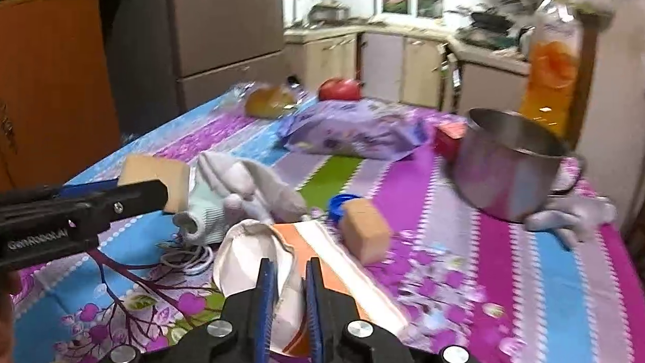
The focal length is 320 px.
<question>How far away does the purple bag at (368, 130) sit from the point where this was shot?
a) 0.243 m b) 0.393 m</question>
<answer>b</answer>
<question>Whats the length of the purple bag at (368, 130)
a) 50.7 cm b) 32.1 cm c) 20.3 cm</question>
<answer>c</answer>
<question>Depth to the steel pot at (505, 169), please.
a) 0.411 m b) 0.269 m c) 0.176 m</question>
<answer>b</answer>
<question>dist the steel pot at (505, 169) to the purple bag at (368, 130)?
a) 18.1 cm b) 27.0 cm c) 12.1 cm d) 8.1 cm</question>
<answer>a</answer>
